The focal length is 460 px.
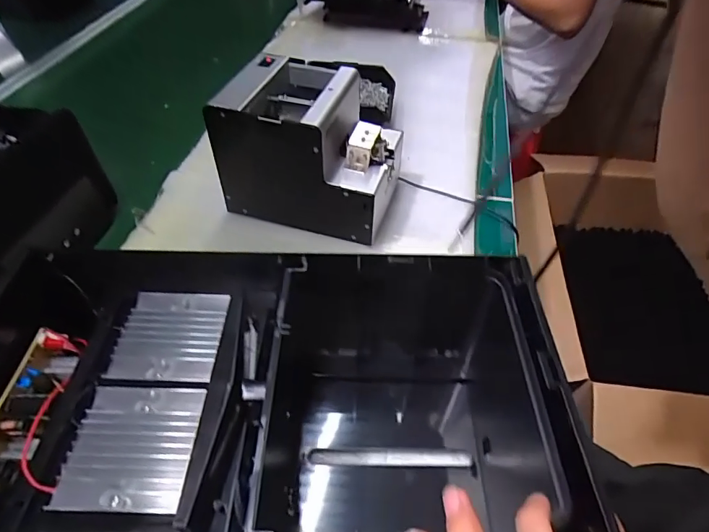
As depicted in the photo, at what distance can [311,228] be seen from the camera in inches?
20.66

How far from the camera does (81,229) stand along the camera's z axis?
51.2 cm

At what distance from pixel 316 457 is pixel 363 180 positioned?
0.27 m

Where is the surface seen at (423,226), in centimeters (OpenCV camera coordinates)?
(8.1, -4.7, 54.2)

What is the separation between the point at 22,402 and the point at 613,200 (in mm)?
1303

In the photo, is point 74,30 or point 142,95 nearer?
point 74,30

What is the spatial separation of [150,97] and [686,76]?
1504 millimetres

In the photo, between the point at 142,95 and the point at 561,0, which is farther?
the point at 142,95

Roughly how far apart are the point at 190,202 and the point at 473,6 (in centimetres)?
81.7

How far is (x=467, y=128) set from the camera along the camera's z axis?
702 mm

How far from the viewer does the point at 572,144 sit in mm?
1515

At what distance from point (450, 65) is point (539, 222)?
0.58 metres

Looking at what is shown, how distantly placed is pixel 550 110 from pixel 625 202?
31.2 centimetres

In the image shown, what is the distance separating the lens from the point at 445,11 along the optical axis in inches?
38.79

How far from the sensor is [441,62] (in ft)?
2.67

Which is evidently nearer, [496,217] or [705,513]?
[705,513]

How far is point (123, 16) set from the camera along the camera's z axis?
4.225ft

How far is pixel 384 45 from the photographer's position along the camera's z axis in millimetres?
839

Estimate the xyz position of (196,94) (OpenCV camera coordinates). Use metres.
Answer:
(-0.515, -0.561, 1.495)

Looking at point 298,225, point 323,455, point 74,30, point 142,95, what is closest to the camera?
point 323,455

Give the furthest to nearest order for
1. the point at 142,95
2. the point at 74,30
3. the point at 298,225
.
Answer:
1. the point at 142,95
2. the point at 74,30
3. the point at 298,225

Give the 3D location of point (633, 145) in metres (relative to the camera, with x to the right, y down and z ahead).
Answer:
(0.954, -0.412, 1.564)

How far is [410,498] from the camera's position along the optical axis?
1.093ft
